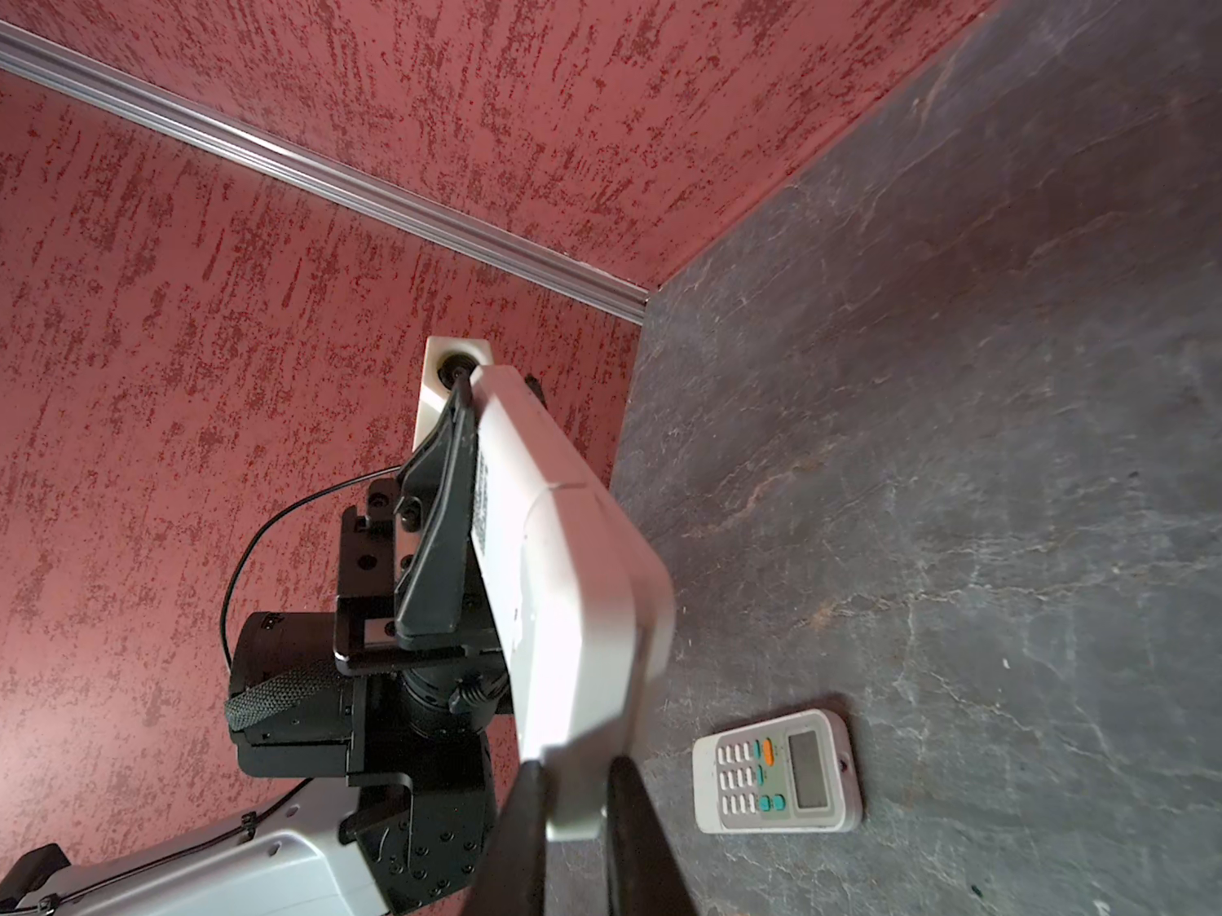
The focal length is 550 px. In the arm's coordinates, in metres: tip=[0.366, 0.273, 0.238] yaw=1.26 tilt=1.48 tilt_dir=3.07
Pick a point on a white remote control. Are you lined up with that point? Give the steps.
White remote control: pixel (772, 772)
Where the gripper would land if lowered vertically: (564, 789)
Offset right in the picture: about -0.176 m (as if seen from straight overhead; perspective puts the point's pixel right of the landing spot)
Offset up in the picture: about 0.097 m
Picture right, in the arm's axes = (cos(yaw), sin(yaw)) = (cos(1.26), sin(1.26)) = (0.306, 0.952)
Picture up, in the arm's axes = (-sin(yaw), cos(yaw)) = (-0.952, 0.306)
Move = offset right * picture right + offset up * picture up = -0.176 * (0.306, 0.952) + 0.097 * (-0.952, 0.306) = (-0.146, -0.138) m
New position = tip + move = (0.366, 0.273) + (-0.146, -0.138) = (0.220, 0.135) m
Distance to move = sqrt((-0.146)^2 + (-0.138)^2) = 0.201 m
Lined up (within 0.02 m)? 0.201 >= 0.02, so no
